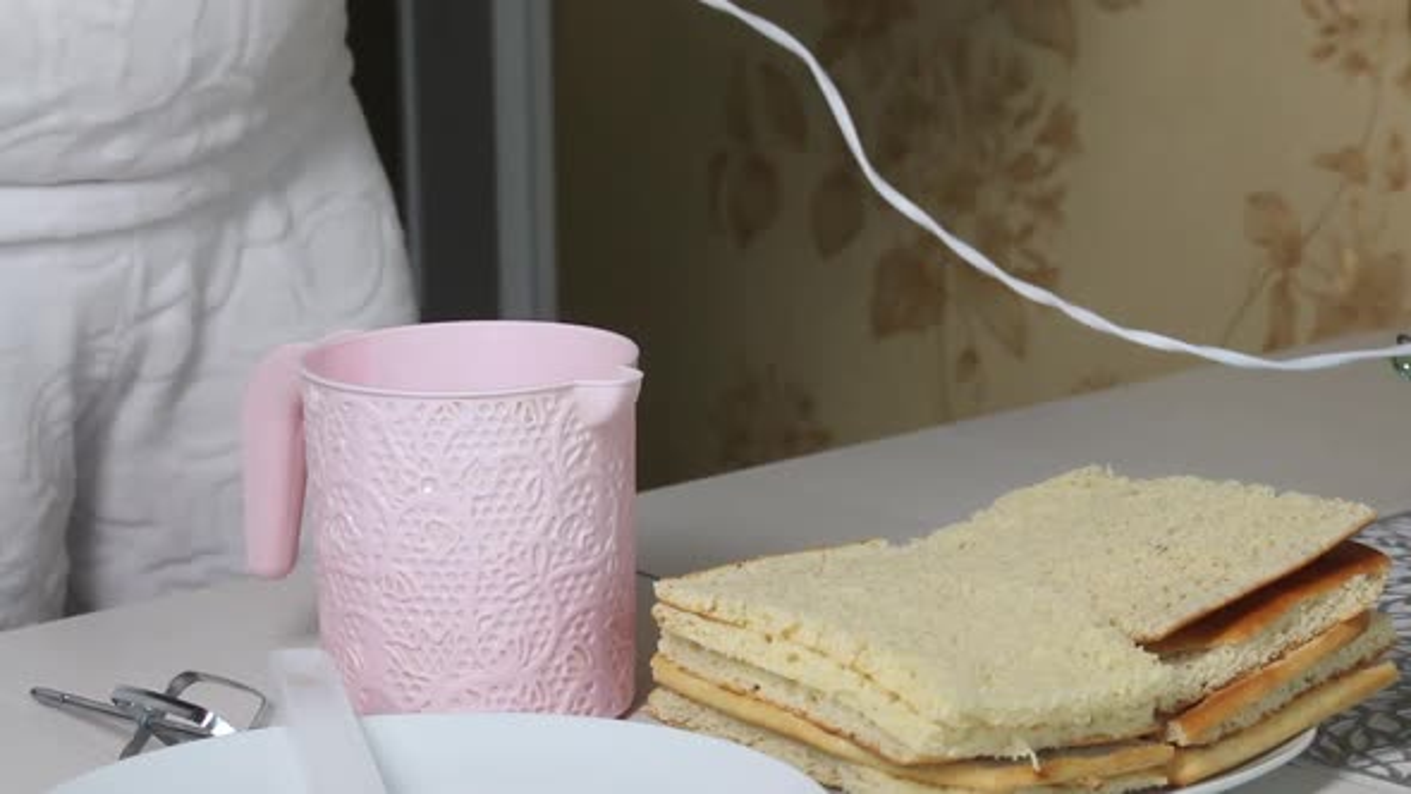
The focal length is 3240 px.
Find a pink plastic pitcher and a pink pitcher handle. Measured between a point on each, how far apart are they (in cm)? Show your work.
Pink plastic pitcher: at (455, 512), depth ~ 110.7 cm
Pink pitcher handle: at (273, 462), depth ~ 118.4 cm
Difference across the image ~ 7.4 cm
Depth difference = 118.4 - 110.7 = 7.7 cm
Distance = sqrt(difference across the image**2 + depth difference**2) = sqrt(7.4**2 + 7.7**2) = 10.7 cm
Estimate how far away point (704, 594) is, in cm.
110.3
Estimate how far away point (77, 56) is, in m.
1.476
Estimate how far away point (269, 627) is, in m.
1.266
